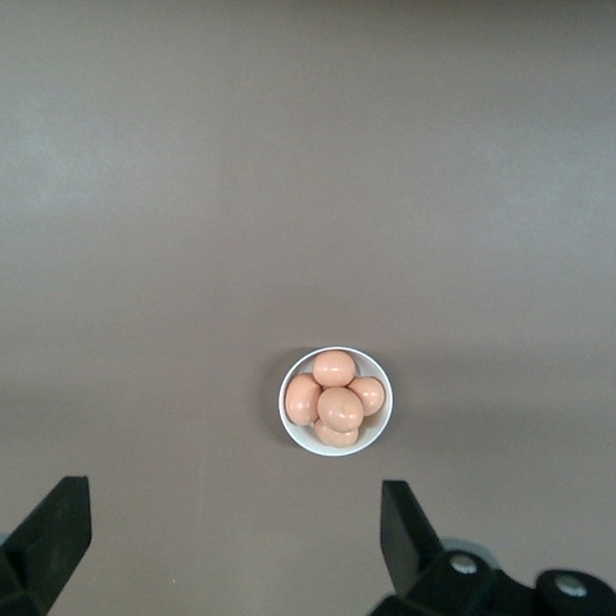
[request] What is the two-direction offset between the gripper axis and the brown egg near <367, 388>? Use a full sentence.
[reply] It's 114 mm right and 63 mm down in the gripper's frame.
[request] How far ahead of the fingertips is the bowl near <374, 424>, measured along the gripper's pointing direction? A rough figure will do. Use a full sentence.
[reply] Counting only the direction the gripper points, the bowl near <374, 424> is ahead of the jaw tips by 357 mm.
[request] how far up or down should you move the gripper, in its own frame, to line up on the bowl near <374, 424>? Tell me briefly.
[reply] Move the gripper 105 mm down.
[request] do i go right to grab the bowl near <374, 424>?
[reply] Yes.
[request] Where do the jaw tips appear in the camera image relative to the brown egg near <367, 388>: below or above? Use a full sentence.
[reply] The jaw tips appear below the brown egg near <367, 388> in the camera image.
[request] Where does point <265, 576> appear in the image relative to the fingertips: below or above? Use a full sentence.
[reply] Point <265, 576> appears below the fingertips in the image.
